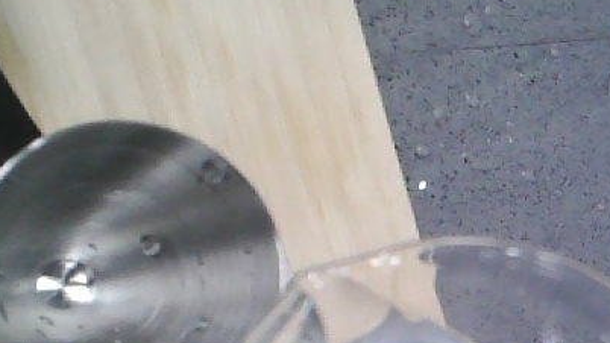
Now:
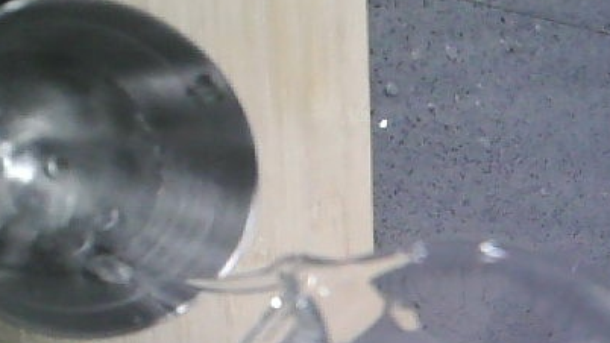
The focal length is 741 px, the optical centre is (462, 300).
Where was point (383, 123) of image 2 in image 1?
[421, 185]
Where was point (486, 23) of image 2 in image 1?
[500, 63]
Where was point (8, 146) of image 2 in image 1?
moved
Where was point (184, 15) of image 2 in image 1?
[210, 140]
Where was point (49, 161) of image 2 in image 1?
moved
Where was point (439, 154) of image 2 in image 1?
[484, 198]
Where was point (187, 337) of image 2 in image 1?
out of view
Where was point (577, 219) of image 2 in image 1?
out of view
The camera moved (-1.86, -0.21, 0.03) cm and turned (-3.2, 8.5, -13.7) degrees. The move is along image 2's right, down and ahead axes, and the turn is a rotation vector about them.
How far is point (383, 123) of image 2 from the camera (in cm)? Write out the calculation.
Match in image 1: (421, 185)
Lens distortion: small
Corrected for the turn = (421, 185) rotated by (3.2, -8.5, 13.7) degrees = (344, 120)
Parallax in x = 344 - 383 = -39 px
Pixels from centre = 344 - 462 = -118 px
Depth = (focal length * move right - pixels from centre * move ahead) / parallax = (741 * (-1.86) - (-118) * 0.03) / (-39) = (-1378.26 - (-3.54)) / (-39) = -1374.72 / (-39) = 35.2 cm
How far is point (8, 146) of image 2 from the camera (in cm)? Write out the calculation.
Match in image 1: it moved, so can't triangulate
Depth ~ 10.2 cm
